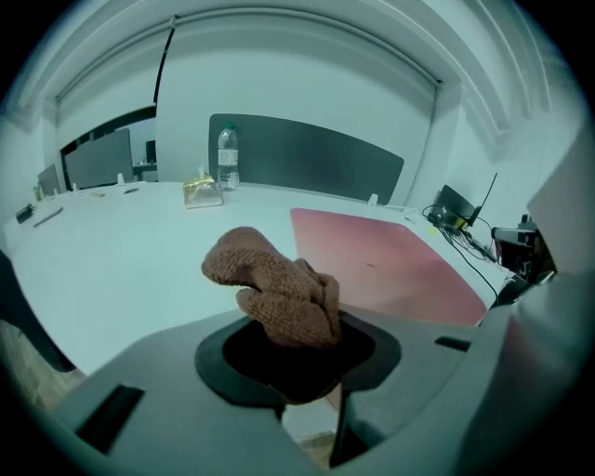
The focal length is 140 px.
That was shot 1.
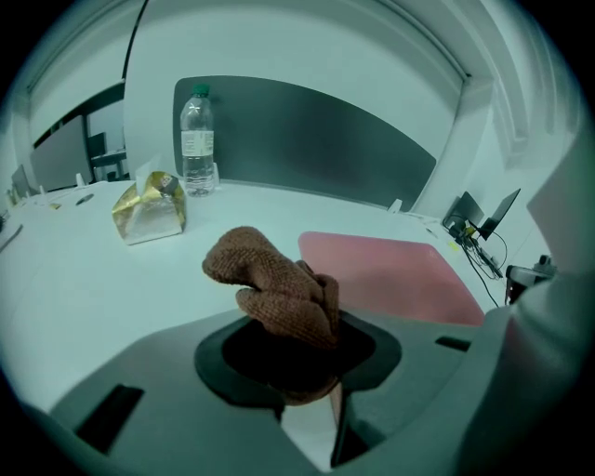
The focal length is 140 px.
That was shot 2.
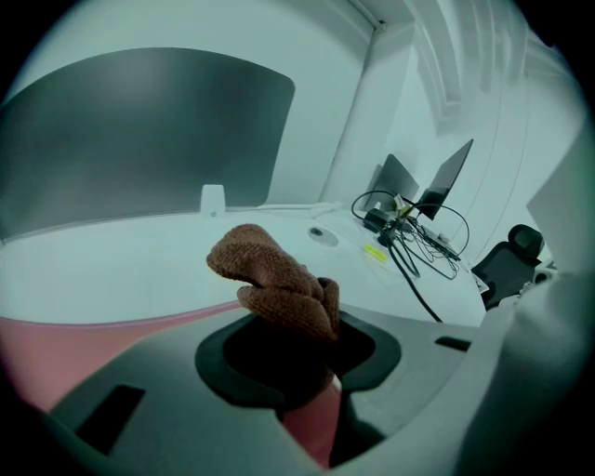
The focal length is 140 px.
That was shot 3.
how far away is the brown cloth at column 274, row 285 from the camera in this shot The camera is 68 millimetres from the brown cloth at column 274, row 285.
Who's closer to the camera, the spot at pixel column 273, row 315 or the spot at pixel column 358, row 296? The spot at pixel column 273, row 315, by the look of it.
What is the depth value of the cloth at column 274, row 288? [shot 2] It's 71 millimetres away.
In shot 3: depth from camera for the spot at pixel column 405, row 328 I'd estimate 143 millimetres.
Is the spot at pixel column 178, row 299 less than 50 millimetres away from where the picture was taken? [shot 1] Nope.
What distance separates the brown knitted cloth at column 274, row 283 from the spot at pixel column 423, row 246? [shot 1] Best guess: 493 millimetres.
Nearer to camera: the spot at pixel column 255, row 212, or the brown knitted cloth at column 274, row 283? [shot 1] The brown knitted cloth at column 274, row 283 is closer.
